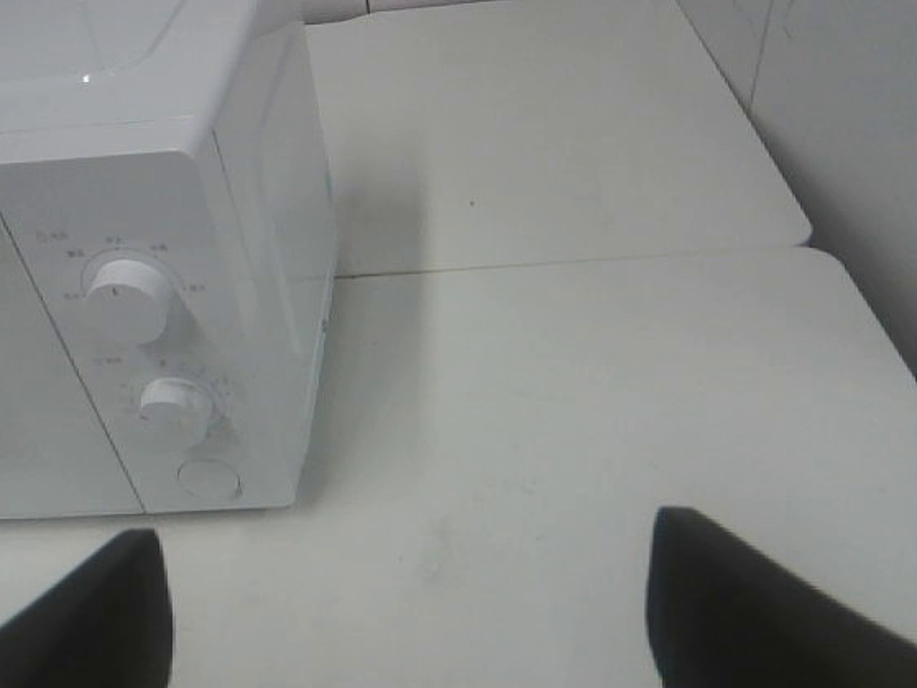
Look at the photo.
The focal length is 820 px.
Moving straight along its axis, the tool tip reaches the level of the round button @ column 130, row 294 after 25 centimetres.
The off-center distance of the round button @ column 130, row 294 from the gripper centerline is 11 centimetres to the left.
